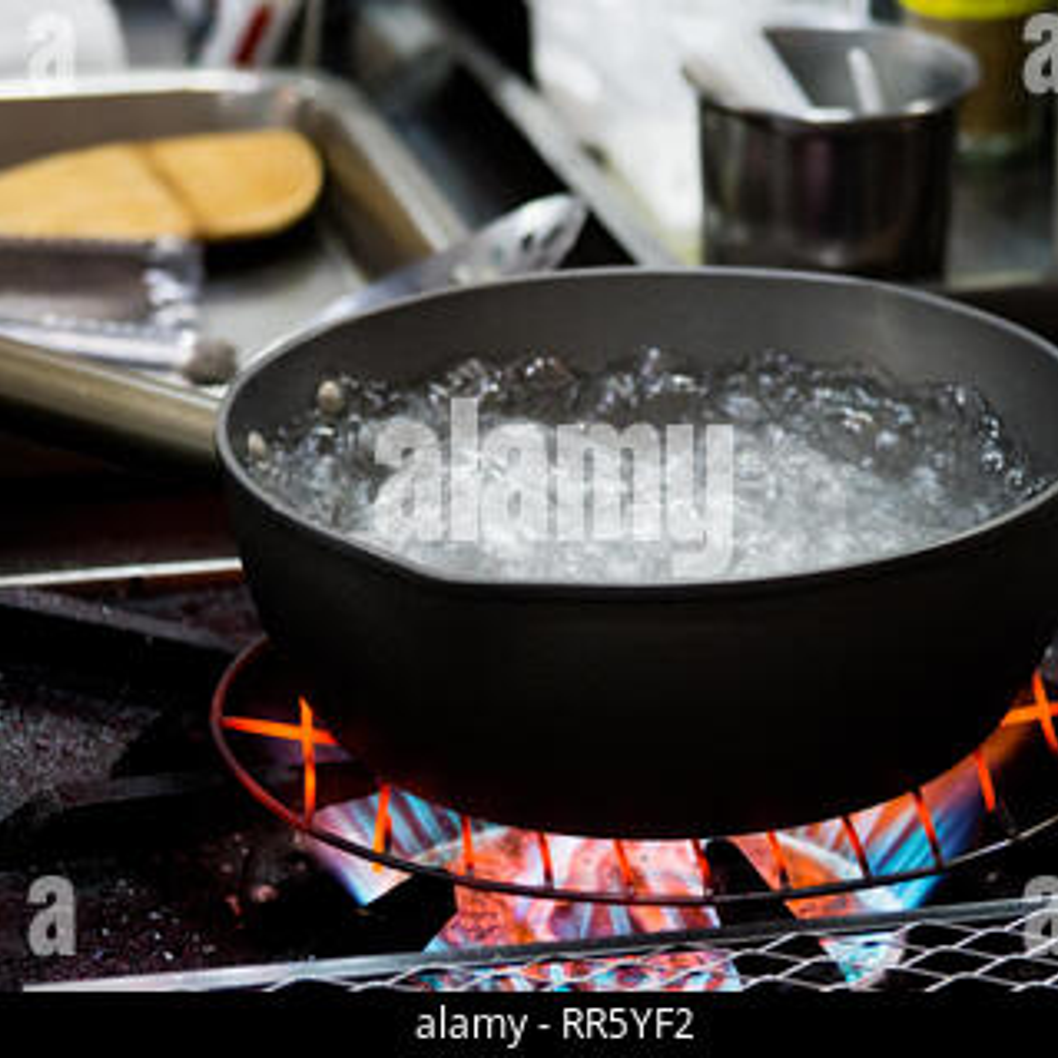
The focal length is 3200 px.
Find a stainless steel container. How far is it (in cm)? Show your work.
Pixel: (840, 160)
Endpoints: (704, 253), (976, 64)
Apparent span = √((976 − 704)² + (253 − 64)²) = 331 px
Real span ≈ 11.2 cm
Depth = focal length × real span ÷ apparent span = 3200 × 11.2 ÷ 331 = 108.3 cm
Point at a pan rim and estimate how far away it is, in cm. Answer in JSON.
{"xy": [674, 585], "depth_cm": 66.8}
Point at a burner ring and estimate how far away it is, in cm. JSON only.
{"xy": [708, 893], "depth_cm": 75.8}
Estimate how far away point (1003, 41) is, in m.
1.252
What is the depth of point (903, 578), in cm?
67.8
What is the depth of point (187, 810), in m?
0.799
